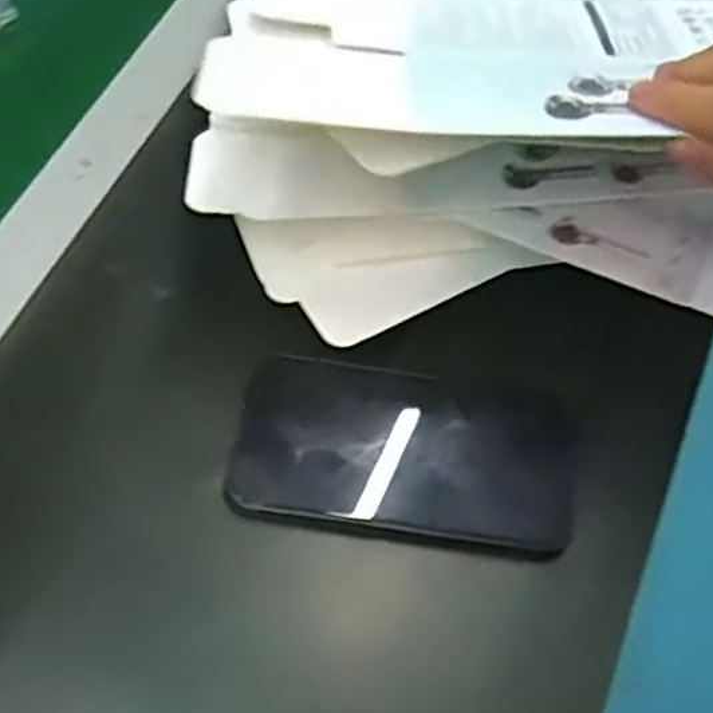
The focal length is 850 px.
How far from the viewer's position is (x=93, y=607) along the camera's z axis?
13.84 inches

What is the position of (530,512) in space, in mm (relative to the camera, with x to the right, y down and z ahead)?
(75, 68, 368)

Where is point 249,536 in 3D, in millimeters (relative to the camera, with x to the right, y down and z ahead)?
(-46, 77, 364)

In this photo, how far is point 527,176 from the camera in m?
0.386

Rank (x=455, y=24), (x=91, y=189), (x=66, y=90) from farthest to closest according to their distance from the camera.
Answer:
(x=66, y=90)
(x=91, y=189)
(x=455, y=24)

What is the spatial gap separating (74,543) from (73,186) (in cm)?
17.7

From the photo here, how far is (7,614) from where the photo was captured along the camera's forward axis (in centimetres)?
34.5

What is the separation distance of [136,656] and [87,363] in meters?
0.133

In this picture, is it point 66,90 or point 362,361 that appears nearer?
point 362,361

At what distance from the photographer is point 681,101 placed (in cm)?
28.2

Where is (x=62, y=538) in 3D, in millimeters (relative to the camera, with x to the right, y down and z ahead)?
(-126, 78, 362)

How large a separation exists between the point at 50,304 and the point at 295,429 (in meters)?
0.133

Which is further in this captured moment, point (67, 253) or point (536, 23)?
point (67, 253)

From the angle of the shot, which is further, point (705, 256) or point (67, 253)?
point (67, 253)

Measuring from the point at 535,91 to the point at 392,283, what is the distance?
0.106 meters

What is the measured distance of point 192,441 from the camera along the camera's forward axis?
0.383 m

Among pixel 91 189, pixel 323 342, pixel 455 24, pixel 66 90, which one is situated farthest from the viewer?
pixel 66 90

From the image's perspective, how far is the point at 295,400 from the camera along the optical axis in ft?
1.232

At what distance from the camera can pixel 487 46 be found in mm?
338

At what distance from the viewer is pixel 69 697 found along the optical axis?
33.2cm

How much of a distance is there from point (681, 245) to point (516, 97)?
10.9cm

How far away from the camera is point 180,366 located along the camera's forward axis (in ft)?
1.292

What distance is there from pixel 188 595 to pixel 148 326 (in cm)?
12.6
